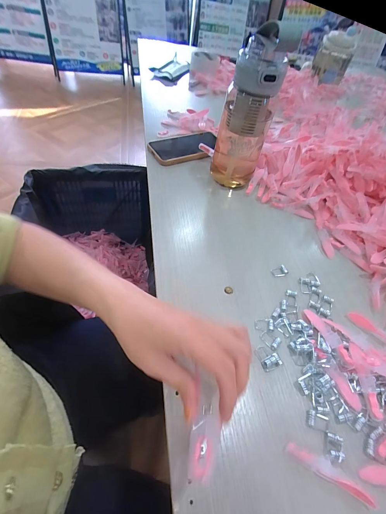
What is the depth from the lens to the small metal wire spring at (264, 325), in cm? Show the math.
Edges: (254, 325), (274, 325)
Physical size across the line of sight ≈ 2.4 cm
Apparent size = 274 - 254 = 20 px
Focal length ≈ 260 px
Depth = focal length · physical size / apparent size = 260 · 2.4 / 20 = 31.2 cm
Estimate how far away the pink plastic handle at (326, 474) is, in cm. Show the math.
Edges: (289, 443), (376, 507)
Physical size across the line of sight ≈ 9.7 cm
Apparent size = √((376 - 289)² + (507 - 443)²) = 108 px
Depth = focal length · physical size / apparent size = 260 · 9.7 / 108 = 23.4 cm
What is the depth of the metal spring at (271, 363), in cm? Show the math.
Edges: (262, 366), (280, 357)
Physical size across the line of sight ≈ 2.3 cm
Apparent size = √((280 - 262)² + (366 - 357)²) = 20 px
Depth = focal length · physical size / apparent size = 260 · 2.3 / 20 = 29.9 cm
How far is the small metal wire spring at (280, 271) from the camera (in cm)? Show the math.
Edges: (273, 276), (286, 268)
Physical size across the line of sight ≈ 2.2 cm
Apparent size = √((286 - 273)² + (276 - 268)²) = 15 px
Depth = focal length · physical size / apparent size = 260 · 2.2 / 15 = 38.1 cm
